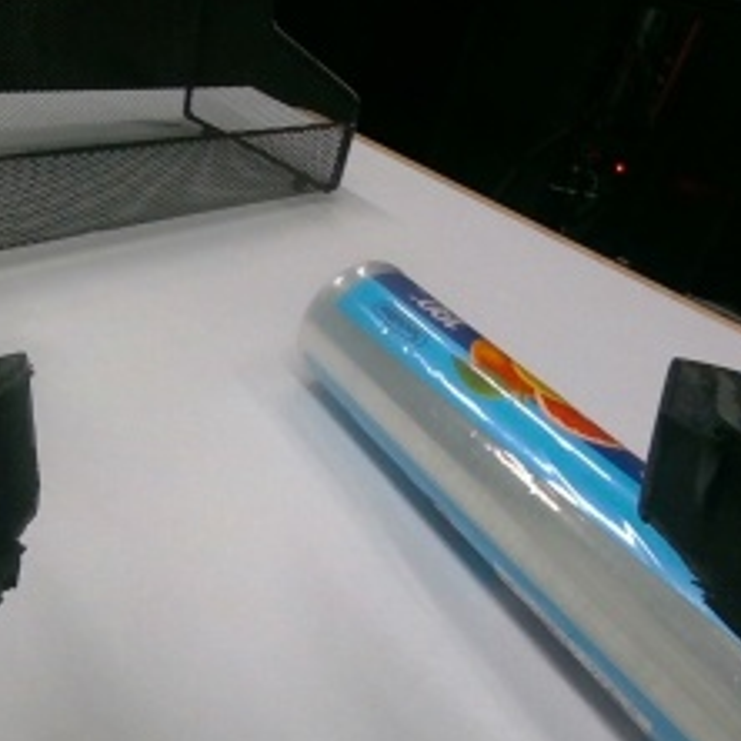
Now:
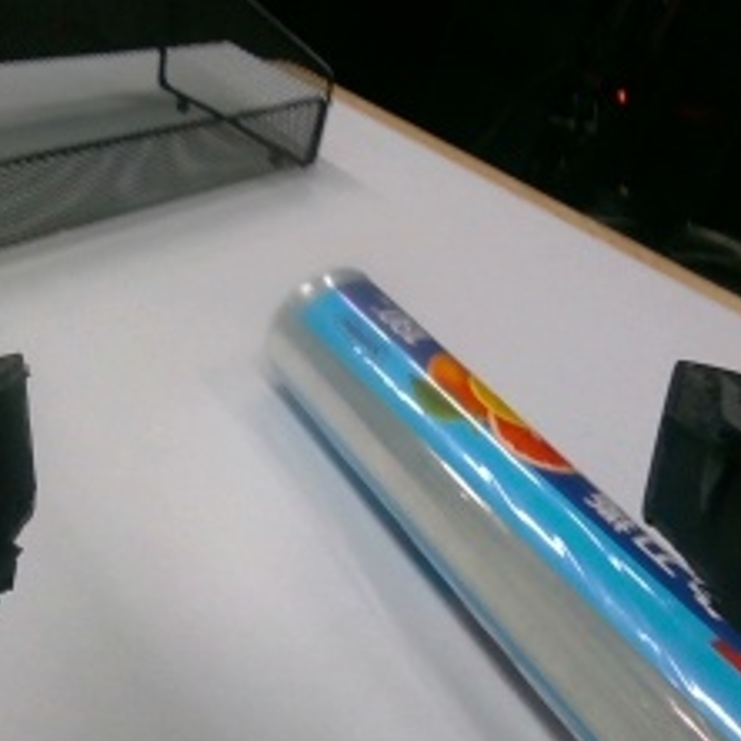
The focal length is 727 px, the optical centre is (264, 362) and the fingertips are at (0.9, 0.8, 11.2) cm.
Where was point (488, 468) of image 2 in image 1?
[535, 446]
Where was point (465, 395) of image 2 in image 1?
[510, 376]
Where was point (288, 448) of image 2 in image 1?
[320, 441]
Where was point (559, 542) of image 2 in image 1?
[611, 516]
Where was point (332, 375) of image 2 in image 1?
[368, 362]
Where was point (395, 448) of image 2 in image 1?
[436, 432]
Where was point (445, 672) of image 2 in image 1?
[493, 658]
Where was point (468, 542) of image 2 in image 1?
[517, 520]
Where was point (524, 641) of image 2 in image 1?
[580, 618]
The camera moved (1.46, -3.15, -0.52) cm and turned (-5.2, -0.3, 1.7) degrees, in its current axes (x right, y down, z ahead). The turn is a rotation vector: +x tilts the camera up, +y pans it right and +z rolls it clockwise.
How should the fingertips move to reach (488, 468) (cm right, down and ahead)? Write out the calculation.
Match in image 1: (535, 446)
Lens distortion: small
Corrected for the turn = (535, 446) rotated by (5.2, 0.3, -1.7) degrees = (539, 372)
Parallax in y = 372 − 468 = -96 px
Pixels from centre = 372 − 362 = 10 px
Depth = (focal length × move down − pixels from centre × move ahead) / parallax = (727 × (-3.15) − 10 × (-0.52)) / (-96) = (-2290.05 − (-5.2)) / (-96) = -2284.85 / (-96) = 23.8 cm
Right of the camera = (x − centre x) × depth / focal length = (488 − 264) × 23.8 / 727 = 7.3 cm
Down from the camera = (y − centre y) × depth / focal length = (468 − 362) × 23.8 / 727 = 3.5 cm
From the fingertips = (right, down, depth) − fingertips = (7.3, 3.5, 23.8) − (0.9, 0.8, 11.2) = (6.4, 2.7, 12.6) cm
Is that point where the fingertips would close? no
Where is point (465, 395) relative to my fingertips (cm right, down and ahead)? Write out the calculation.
Match in image 1: (510, 376)
Lens distortion: small
Corrected for the turn = (510, 376) rotated by (5.2, 0.3, -1.7) degrees = (514, 302)
Parallax in y = 302 − 395 = -93 px
Pixels from centre = 302 − 362 = -60 px
Depth = (focal length × move down − pixels from centre × move ahead) / parallax = (727 × (-3.15) − (-60) × (-0.52)) / (-93) = (-2290.05 − 31.2) / (-93) = -2321.25 / (-93) = 25.0 cm
Right of the camera = (x − centre x) × depth / focal length = (465 − 264) × 25.0 / 727 = 6.9 cm
Down from the camera = (y − centre y) × depth / focal length = (395 − 362) × 25.0 / 727 = 1.1 cm
From the fingertips = (right, down, depth) − fingertips = (6.9, 1.1, 25.0) − (0.9, 0.8, 11.2) = (6.0, 0.3, 13.8) cm
Is that point where the fingertips would close? no
